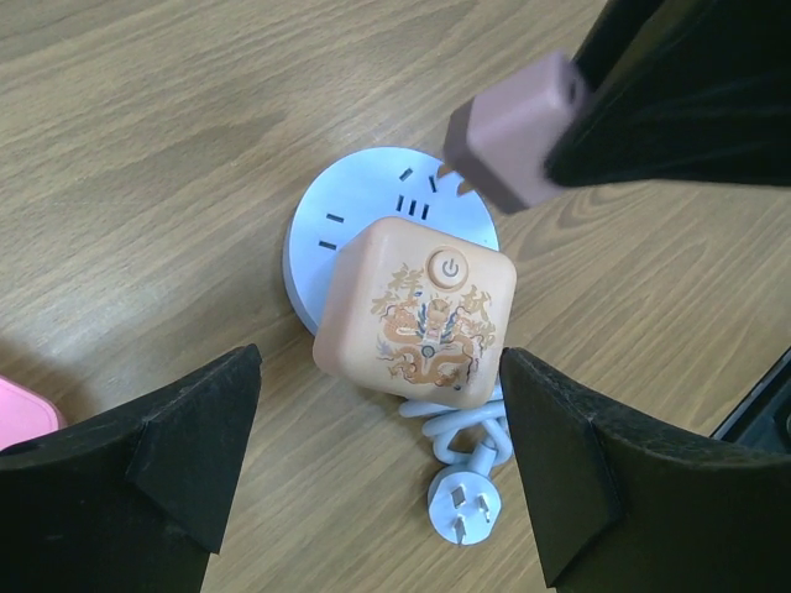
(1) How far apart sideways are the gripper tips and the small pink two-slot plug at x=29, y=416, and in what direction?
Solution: Left 12.4 cm
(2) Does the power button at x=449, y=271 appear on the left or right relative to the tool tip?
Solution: Right
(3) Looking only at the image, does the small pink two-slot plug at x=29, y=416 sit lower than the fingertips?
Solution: Yes
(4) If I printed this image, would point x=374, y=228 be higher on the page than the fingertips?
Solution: Yes
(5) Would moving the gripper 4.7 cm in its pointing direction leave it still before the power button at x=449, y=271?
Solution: No
